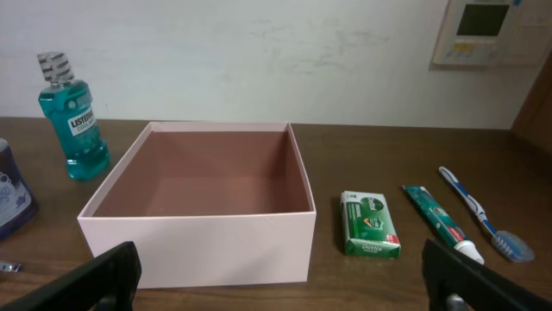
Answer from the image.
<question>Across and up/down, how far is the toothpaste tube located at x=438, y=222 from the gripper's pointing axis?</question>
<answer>right 19.9 centimetres / down 14.3 centimetres</answer>
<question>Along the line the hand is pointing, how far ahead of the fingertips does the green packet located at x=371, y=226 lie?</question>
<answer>17.9 centimetres</answer>
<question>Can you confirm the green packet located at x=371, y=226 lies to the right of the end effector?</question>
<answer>yes</answer>
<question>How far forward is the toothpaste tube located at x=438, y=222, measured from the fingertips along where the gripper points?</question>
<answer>20.2 centimetres</answer>
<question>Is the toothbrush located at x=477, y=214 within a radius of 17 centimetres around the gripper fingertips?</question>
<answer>no</answer>
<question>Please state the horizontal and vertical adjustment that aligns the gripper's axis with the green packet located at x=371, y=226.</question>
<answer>right 10.8 centimetres / down 13.1 centimetres</answer>
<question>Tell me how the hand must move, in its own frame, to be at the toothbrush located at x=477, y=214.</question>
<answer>right 26.5 centimetres / down 15.1 centimetres / forward 22.8 centimetres</answer>
